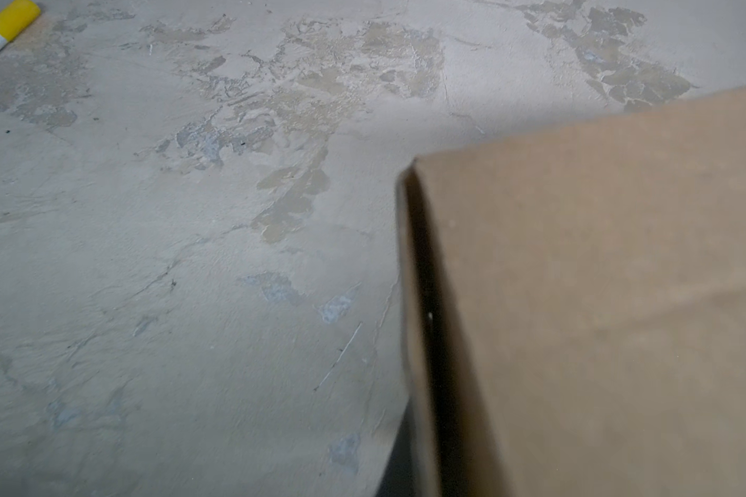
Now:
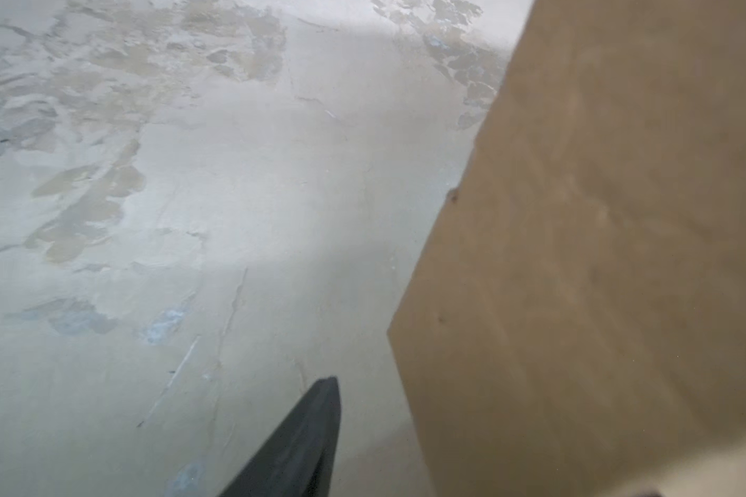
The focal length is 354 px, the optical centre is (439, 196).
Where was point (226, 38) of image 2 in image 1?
[395, 59]
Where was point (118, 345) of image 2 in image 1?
[304, 318]
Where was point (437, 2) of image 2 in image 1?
[594, 12]
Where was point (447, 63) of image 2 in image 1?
[602, 79]
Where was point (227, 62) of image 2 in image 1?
[395, 81]
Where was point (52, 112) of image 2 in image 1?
[272, 123]
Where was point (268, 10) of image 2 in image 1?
[430, 32]
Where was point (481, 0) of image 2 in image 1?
[645, 7]
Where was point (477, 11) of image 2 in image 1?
[639, 20]
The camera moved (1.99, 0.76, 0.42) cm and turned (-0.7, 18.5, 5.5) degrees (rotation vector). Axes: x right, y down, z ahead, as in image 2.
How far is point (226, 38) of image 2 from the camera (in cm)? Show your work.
Same point in image 1: (395, 59)
Lens distortion: small, but non-square pixels can throw off triangulation
Depth by eye ≈ 27.3 cm
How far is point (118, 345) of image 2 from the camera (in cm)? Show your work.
Same point in image 1: (304, 318)
Lens distortion: small, but non-square pixels can throw off triangulation
Depth by eye ≈ 17.2 cm
